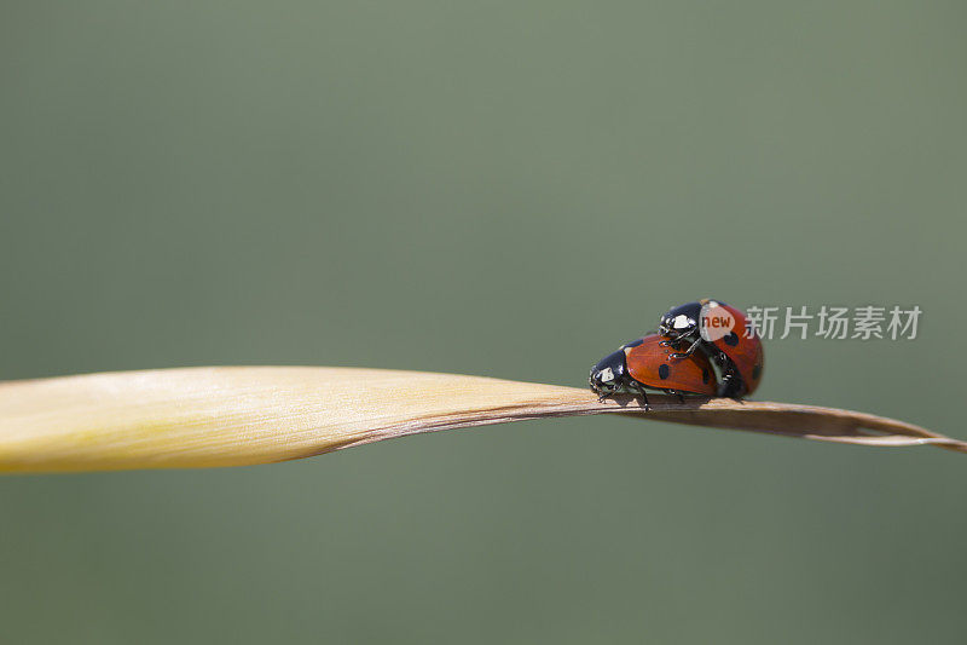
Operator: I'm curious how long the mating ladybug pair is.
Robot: 10 mm
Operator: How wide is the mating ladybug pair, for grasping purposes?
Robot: 5 mm
